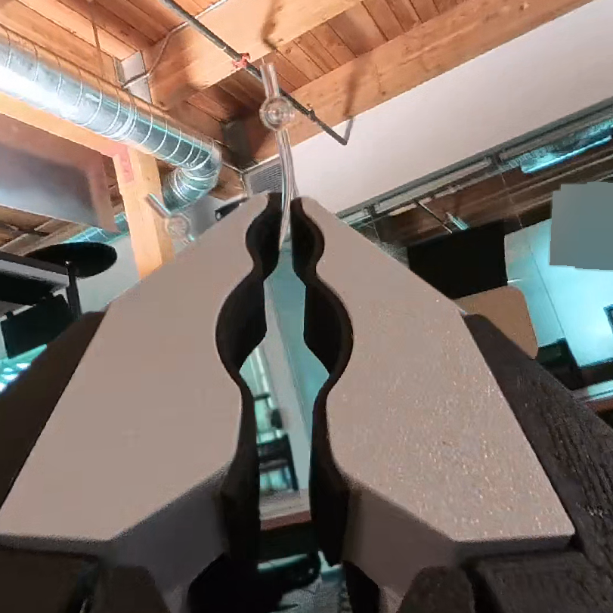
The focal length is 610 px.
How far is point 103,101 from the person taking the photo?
2.77 metres

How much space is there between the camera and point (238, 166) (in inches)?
186.03

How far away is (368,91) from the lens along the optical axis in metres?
4.32

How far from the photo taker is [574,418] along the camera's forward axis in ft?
0.27

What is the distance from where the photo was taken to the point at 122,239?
15.944 ft

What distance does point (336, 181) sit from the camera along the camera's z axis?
4493 mm

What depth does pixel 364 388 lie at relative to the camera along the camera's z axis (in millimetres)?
85

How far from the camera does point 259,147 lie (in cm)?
470.3

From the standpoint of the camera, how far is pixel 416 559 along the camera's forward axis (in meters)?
0.07
